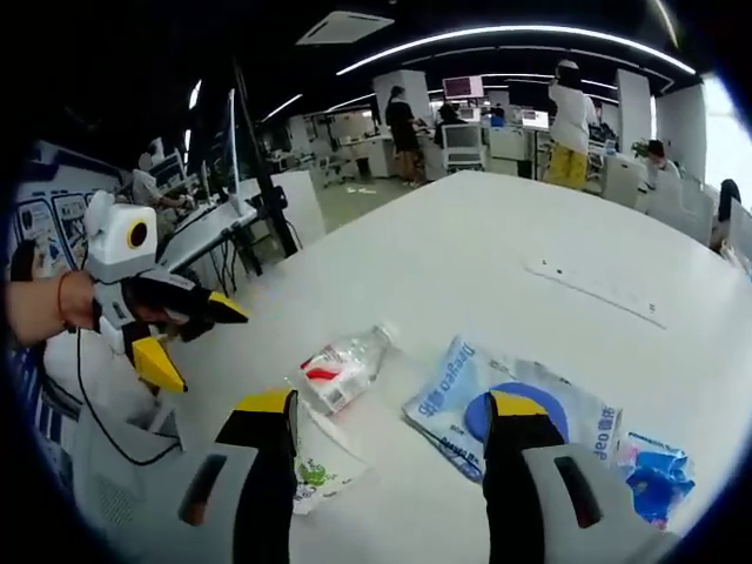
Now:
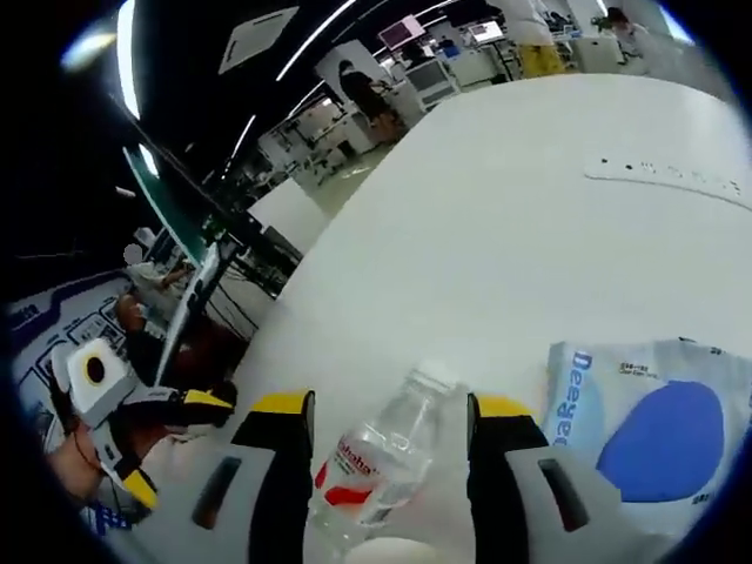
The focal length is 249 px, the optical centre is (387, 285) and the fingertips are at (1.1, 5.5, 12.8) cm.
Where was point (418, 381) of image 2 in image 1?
[382, 329]
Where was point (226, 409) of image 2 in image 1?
[241, 317]
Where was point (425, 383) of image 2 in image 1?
[385, 331]
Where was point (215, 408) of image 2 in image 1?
[234, 313]
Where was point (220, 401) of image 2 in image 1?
[239, 309]
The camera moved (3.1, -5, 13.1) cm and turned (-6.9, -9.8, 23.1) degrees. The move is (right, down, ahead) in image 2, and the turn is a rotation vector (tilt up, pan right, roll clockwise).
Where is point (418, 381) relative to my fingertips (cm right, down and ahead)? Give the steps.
In image 1: (382, 329)
Lens distortion: small
Without the rotation = (382, 329) rotated by (6.9, 9.8, -23.1) degrees = (435, 290)
Shift in y = 290 - 381 = -91 px
Pixels from centre = 290 - 285 = 5 px
Depth = (focal length · move down - pixels from centre · move ahead) / shift = (249 · (-5) - 5 · 13.1) / (-91) = (-1245 - 65.5) / (-91) = -1310.5 / (-91) = 14.4 cm
Right of the camera ≈ 1.9 cm
Down from the camera ≈ 5.9 cm
From the fingertips = (right, down, depth) - fingertips = (1.9, 5.9, 14.4) - (1.1, 5.5, 12.8) = (0.8, 0.4, 1.6) cm
Between the fingers? no
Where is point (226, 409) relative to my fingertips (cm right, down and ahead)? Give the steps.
In image 1: (241, 317)
Lens distortion: too large to triangulate
Depth by eye ≈ 15.3 cm
Right of the camera ≈ -13.3 cm
Down from the camera ≈ 10.2 cm
From the fingertips = (right, down, depth) - fingertips = (-13.3, 10.2, 15.3) - (1.1, 5.5, 12.8) = (-14.4, 4.7, 2.5) cm
Between the fingers? no
